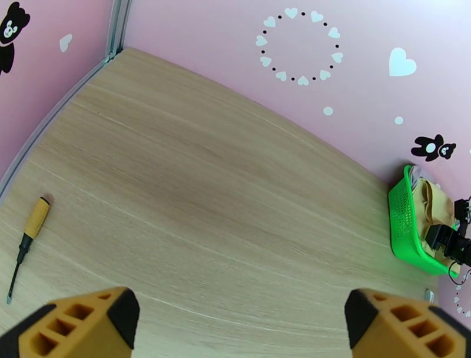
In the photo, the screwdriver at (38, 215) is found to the left of the gripper.
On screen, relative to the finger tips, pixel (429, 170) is higher.
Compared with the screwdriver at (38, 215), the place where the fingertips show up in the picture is lower.
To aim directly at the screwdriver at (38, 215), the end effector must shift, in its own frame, down.
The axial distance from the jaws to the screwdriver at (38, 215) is 0.13 m.
